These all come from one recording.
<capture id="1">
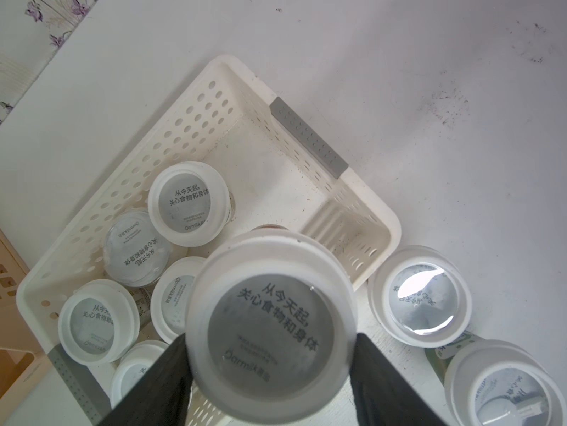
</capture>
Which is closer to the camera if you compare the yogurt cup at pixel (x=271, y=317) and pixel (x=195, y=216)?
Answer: the yogurt cup at pixel (x=271, y=317)
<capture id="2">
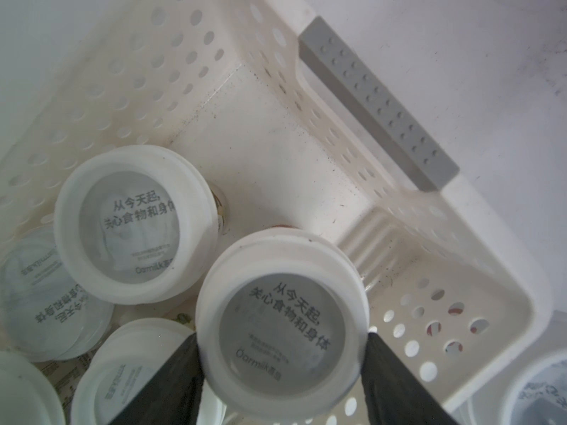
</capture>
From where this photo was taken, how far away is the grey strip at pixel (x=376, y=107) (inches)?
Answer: approx. 3.6 inches
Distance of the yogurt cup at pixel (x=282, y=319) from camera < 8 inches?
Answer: yes
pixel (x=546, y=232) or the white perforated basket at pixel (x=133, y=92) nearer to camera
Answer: the white perforated basket at pixel (x=133, y=92)
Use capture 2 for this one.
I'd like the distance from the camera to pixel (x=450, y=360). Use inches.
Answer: approx. 4.2 inches
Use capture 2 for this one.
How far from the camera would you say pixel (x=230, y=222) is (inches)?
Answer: approx. 7.2 inches
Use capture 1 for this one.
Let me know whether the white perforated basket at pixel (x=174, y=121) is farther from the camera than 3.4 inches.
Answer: yes
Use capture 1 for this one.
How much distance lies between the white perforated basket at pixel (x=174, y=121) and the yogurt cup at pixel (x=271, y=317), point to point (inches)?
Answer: approx. 7.7 inches
